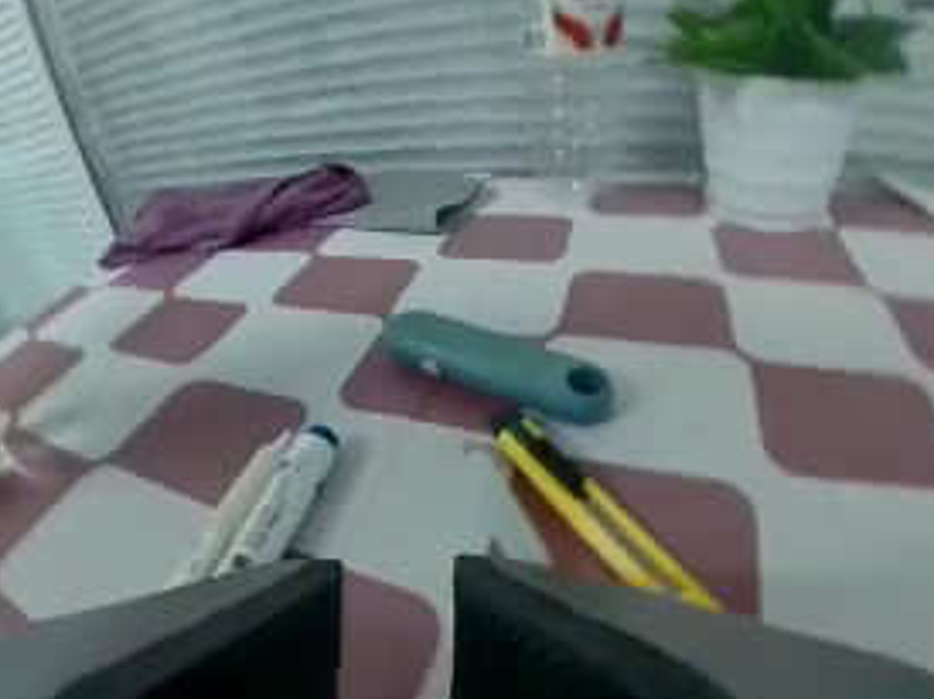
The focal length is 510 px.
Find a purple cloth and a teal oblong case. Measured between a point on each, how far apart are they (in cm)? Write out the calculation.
Purple cloth: at (185, 219), depth ≈ 43.2 cm
Teal oblong case: at (519, 369), depth ≈ 20.5 cm
Gap in the image plane ≈ 26.2 cm
Depth gap = 43.2 - 20.5 = 22.7 cm
Distance = √(gap in the image plane² + depth gap²) = √(26.2² + 22.7²) = 34.7 cm
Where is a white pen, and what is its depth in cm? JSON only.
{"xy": [267, 455], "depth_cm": 19.2}
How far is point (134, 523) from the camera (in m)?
0.184
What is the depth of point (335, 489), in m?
0.188
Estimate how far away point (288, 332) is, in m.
0.287
